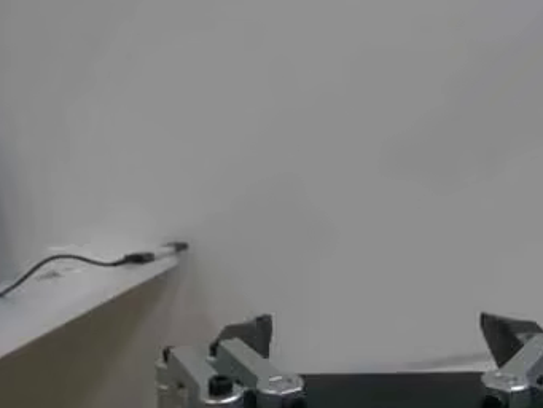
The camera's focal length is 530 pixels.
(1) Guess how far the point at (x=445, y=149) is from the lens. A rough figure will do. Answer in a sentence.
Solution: The camera sees the point at (x=445, y=149) at a depth of 627 millimetres.
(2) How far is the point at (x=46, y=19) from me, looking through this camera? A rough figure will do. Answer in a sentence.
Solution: The estimated depth of the point at (x=46, y=19) from the camera is 736 millimetres.
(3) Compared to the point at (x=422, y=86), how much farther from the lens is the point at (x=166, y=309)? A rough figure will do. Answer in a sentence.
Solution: How much farther the point at (x=166, y=309) is than the point at (x=422, y=86) from the camera: 122 millimetres.
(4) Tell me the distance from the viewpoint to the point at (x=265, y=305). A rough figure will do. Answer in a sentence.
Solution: The point at (x=265, y=305) sits 712 millimetres from the camera.
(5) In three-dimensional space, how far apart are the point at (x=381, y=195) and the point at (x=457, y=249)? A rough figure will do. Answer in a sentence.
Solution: The point at (x=381, y=195) and the point at (x=457, y=249) are 119 millimetres apart.
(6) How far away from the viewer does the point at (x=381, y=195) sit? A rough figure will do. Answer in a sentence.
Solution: The point at (x=381, y=195) has a depth from the camera of 654 millimetres.
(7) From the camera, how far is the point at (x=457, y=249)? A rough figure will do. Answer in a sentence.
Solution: The image puts the point at (x=457, y=249) at a depth of 640 millimetres.
